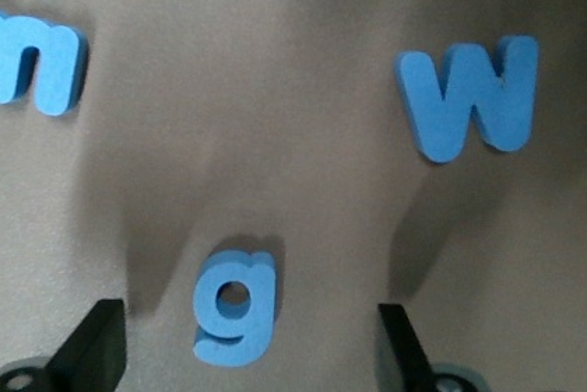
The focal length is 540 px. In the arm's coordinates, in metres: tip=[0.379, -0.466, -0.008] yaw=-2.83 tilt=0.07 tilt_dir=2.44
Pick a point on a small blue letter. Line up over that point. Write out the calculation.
Small blue letter: at (234, 333)
Where the gripper would land: (249, 338)
Offset right in the image ≈ -0.005 m
Offset up in the image ≈ 0.005 m
Image right, in the arm's axes = (cos(yaw), sin(yaw)) = (cos(-2.83), sin(-2.83)) = (-0.952, -0.307)
Image up, in the arm's axes = (-sin(yaw), cos(yaw)) = (0.307, -0.952)
Move = offset right · image right + offset up · image up = -0.005 · (-0.952, -0.307) + 0.005 · (0.307, -0.952) = (0.006, -0.003) m
New position = tip + move = (0.379, -0.466) + (0.006, -0.003) = (0.385, -0.469) m
Length of the move = √(0.006² + (-0.003)²) = 0.007 m
Lined up already (within 0.02 m)? 0.007 < 0.02, so yes
